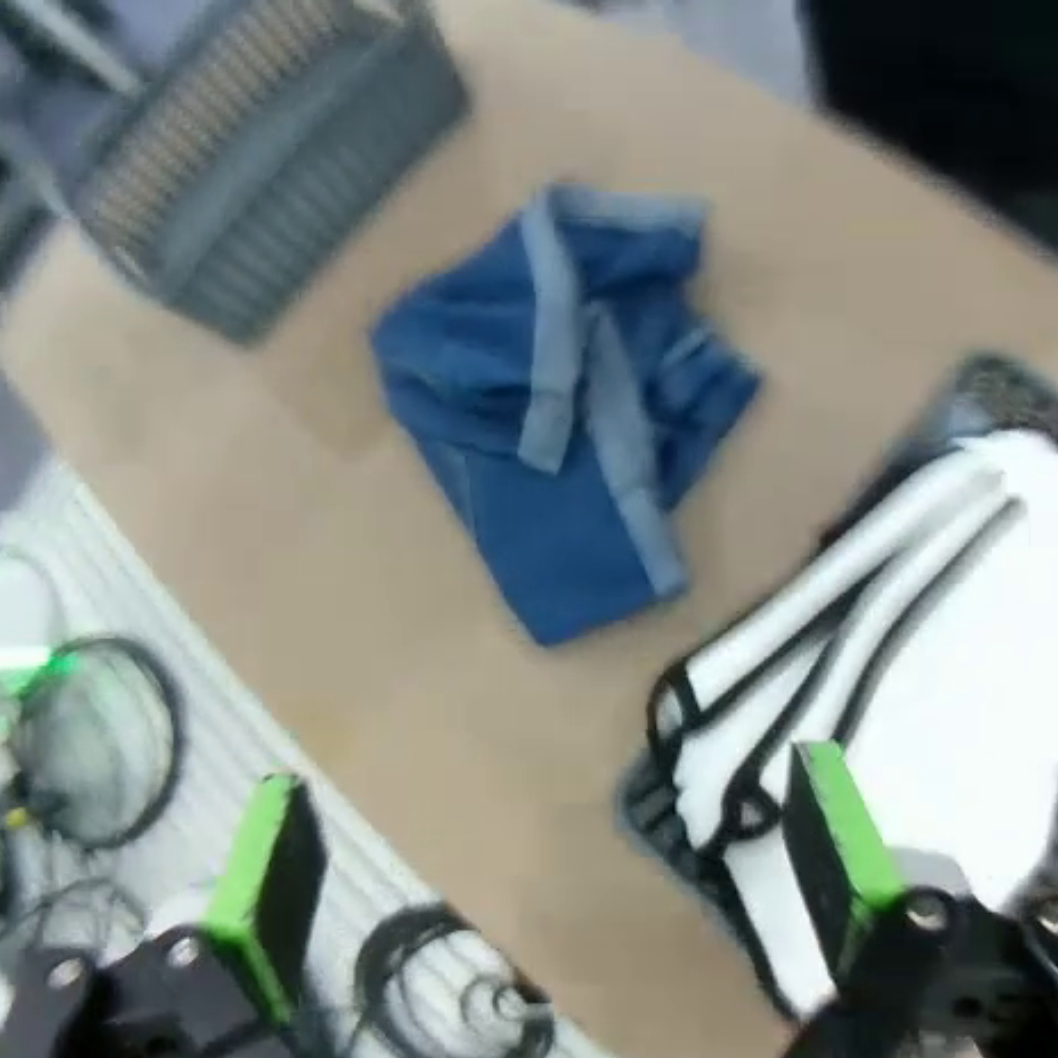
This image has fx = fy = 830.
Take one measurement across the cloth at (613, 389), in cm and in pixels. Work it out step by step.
True size ≈ 19.7 cm
Edge pixels: (445, 492), (710, 331)
Size in the image = √((710 − 445)² + (492 − 331)²) = 310 px
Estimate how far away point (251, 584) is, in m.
0.579
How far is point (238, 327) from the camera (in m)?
0.578
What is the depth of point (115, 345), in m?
0.649
